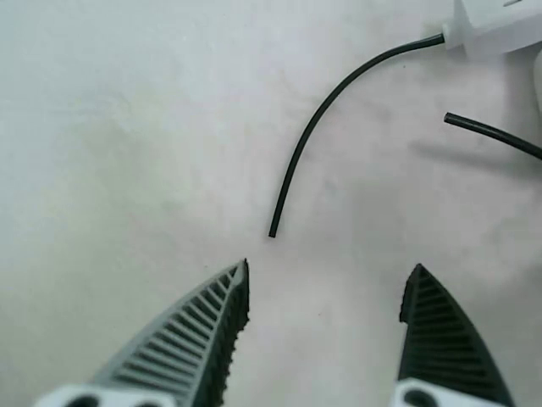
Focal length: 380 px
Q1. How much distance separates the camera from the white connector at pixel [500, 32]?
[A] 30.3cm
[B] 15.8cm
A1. [B] 15.8cm

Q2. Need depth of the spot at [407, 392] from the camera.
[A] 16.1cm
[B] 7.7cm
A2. [B] 7.7cm

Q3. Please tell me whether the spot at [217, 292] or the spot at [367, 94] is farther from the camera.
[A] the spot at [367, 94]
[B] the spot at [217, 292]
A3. [A] the spot at [367, 94]

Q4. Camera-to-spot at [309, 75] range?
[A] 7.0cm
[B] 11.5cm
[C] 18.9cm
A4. [C] 18.9cm

